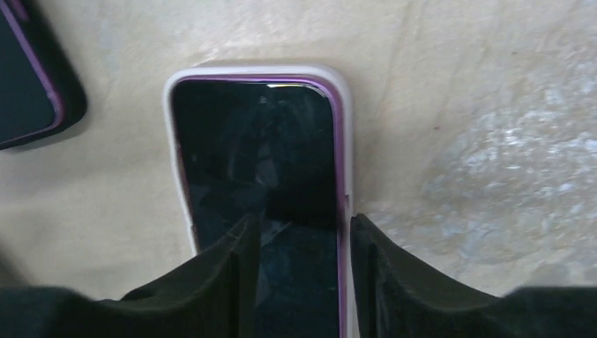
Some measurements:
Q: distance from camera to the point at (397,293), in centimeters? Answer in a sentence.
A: From the lens, the point at (397,293) is about 7.4 cm away.
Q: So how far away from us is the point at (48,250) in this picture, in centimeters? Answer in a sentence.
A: In this image, the depth of the point at (48,250) is roughly 22.6 cm.
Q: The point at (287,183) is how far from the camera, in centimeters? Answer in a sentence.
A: The point at (287,183) sits 14.4 cm from the camera.
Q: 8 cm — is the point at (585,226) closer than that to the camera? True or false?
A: False.
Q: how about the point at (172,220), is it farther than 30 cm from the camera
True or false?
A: False.
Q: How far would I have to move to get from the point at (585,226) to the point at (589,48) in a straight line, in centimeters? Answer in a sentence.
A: Taking depth into account, the point at (585,226) and the point at (589,48) are 6.6 cm apart.
